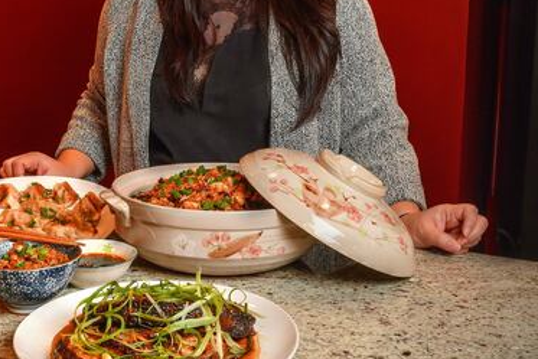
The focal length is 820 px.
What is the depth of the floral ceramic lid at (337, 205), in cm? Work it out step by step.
Endpoints: (240, 159), (415, 265)
Real span ≈ 28.6 cm
Apparent span = √((415 − 240)² + (265 − 159)²) = 205 px
Depth = focal length × real span / apparent span = 820 × 28.6 / 205 = 114.4 cm
